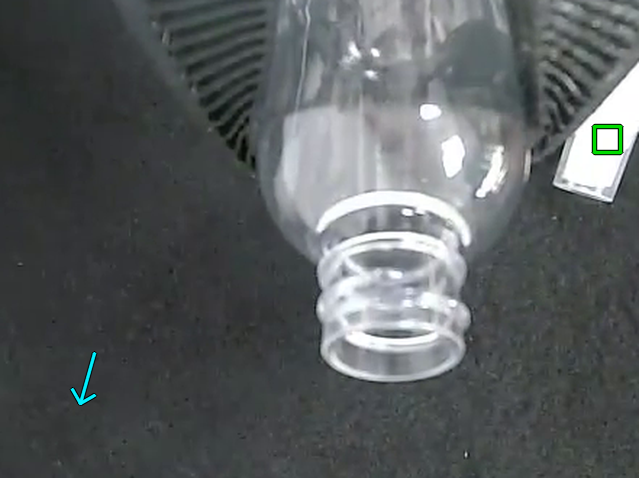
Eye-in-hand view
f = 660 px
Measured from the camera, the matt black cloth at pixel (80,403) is 19.3 centimetres away.
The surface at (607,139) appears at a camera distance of 18.1 centimetres.
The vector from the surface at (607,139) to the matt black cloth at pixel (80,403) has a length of 16.7 centimetres.
